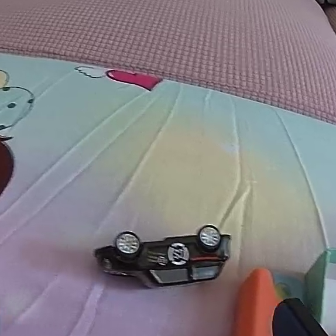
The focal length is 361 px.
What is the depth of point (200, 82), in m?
0.35
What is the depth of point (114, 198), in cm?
23.4
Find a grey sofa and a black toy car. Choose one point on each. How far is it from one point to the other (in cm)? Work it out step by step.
Grey sofa: pixel (135, 23), depth: about 40.5 cm
Black toy car: pixel (165, 260), depth: about 18.2 cm
Offset in the image plane: about 25.1 cm
Depth offset = 40.5 - 18.2 = 22.3 cm
Distance = sqrt(offset in the image plane^2 + depth offset^2) = sqrt(25.1^2 + 22.3^2) = 33.6 cm
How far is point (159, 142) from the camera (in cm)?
26.6
